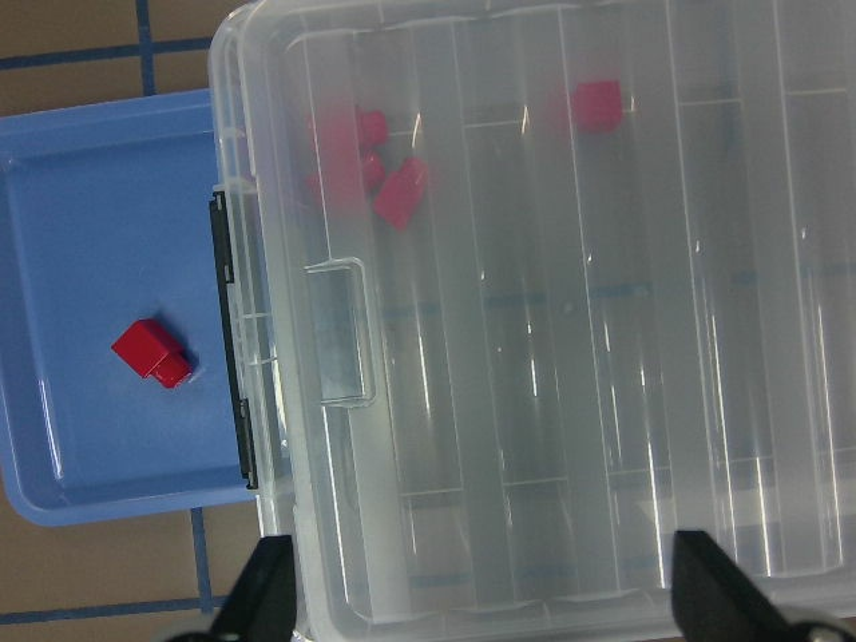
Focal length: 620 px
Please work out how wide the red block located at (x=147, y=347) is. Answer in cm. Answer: 3.8
